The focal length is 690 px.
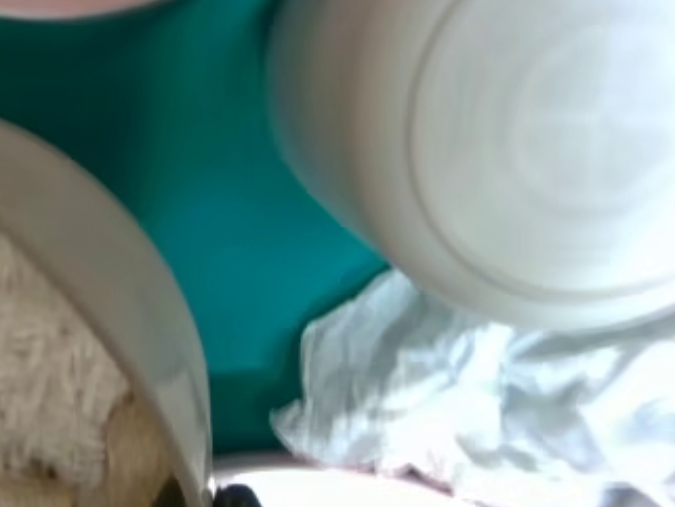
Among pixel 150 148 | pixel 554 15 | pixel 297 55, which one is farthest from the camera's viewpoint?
pixel 150 148

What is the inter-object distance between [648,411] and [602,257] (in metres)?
0.064

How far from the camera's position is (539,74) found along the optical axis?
82mm

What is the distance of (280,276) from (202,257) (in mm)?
21

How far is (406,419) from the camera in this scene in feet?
0.535

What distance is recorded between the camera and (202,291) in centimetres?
17.5

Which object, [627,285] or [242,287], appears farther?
[242,287]

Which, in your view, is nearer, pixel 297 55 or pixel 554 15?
pixel 554 15

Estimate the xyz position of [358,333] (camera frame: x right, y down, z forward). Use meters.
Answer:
(0.004, 0.019, 0.169)

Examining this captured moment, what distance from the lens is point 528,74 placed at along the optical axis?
82mm

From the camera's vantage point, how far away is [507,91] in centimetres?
8.3

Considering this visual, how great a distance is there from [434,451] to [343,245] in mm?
54

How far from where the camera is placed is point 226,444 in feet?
0.597

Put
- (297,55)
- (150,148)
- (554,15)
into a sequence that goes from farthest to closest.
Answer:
(150,148), (297,55), (554,15)

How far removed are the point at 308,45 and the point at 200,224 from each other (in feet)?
0.201

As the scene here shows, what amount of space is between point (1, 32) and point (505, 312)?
5.05 inches

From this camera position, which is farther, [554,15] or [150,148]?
[150,148]

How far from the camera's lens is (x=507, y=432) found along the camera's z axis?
0.167 m

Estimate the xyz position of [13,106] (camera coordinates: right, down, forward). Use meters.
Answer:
(-0.077, -0.035, 0.153)

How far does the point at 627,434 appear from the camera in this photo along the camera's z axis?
0.143m

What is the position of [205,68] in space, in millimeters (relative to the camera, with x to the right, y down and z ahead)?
(-31, -43, 158)

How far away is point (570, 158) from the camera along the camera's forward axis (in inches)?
3.36
